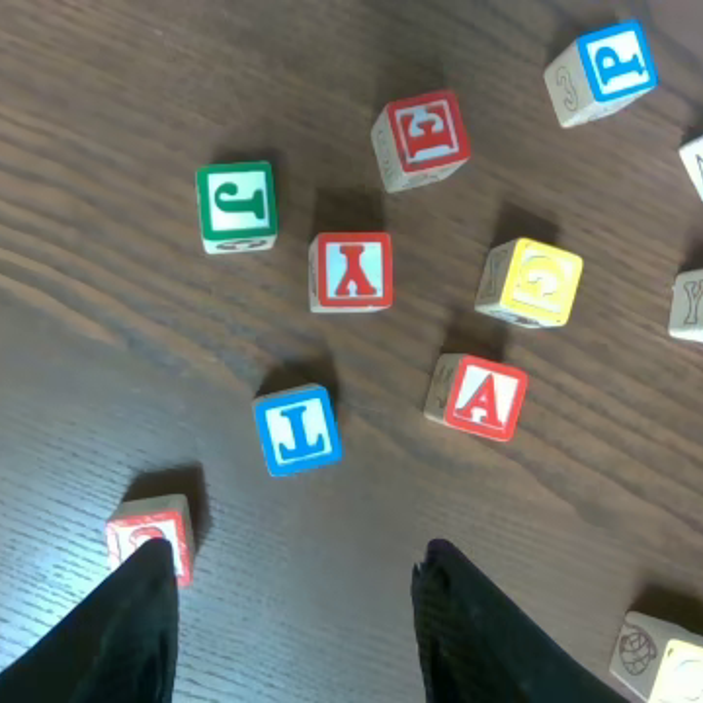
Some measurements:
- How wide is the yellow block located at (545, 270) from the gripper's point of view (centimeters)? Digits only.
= 2.9
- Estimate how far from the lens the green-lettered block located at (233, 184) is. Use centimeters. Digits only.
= 25.0
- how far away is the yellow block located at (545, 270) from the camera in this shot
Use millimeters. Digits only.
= 261
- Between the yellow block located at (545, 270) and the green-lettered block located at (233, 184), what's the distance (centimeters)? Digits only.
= 13.2
